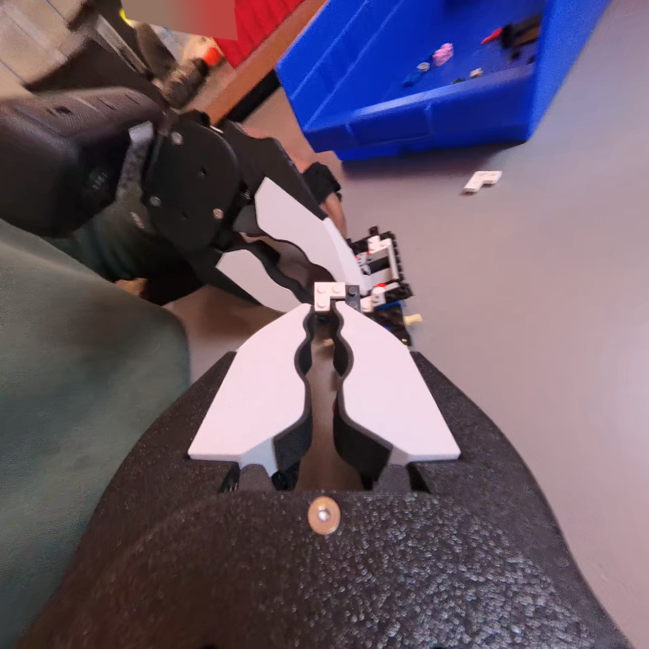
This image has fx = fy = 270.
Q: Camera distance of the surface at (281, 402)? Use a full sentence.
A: The estimated depth of the surface at (281, 402) from the camera is 7.6 cm.
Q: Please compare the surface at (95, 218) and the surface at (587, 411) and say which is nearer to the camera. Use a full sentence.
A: Between the surface at (95, 218) and the surface at (587, 411), the lens is nearest to the surface at (587, 411).
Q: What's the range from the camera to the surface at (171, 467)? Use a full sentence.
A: The range from the camera to the surface at (171, 467) is 6.1 cm.
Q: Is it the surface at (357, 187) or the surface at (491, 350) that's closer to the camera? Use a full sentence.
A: In this photo, of the surface at (357, 187) and the surface at (491, 350), the one closer to the camera is the surface at (491, 350).
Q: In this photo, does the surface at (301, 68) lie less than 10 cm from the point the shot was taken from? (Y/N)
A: N
